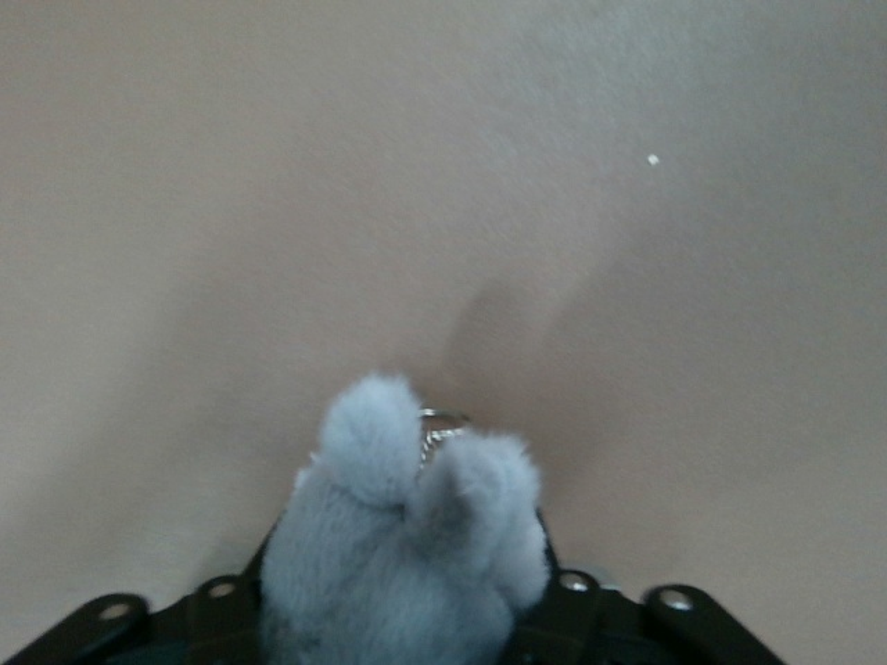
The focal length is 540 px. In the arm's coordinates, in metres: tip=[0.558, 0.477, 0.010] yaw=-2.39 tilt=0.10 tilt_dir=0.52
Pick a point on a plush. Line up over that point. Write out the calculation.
Plush: at (404, 556)
Spot straight below the gripper: (411, 528)
Error right in the picture ≈ 0.008 m
Error up in the picture ≈ 0.021 m (measured parallel to the ground, though from here the point appears below the landing spot)
Picture right, in the arm's axes = (cos(yaw), sin(yaw)) = (cos(-2.39), sin(-2.39)) = (-0.731, -0.683)
Picture up, in the arm's axes = (-sin(yaw), cos(yaw)) = (0.683, -0.731)
Move = error right × picture right + error up × picture up = 0.008 × (-0.731, -0.683) + 0.021 × (0.683, -0.731) = (0.008, -0.021) m
Target = tip + move = (0.558, 0.477) + (0.008, -0.021) = (0.566, 0.456) m
Distance to move = √(0.008² + (-0.021)²) = 0.022 m
Already lined up (within 0.02 m)? 0.022 ≥ 0.02, so no
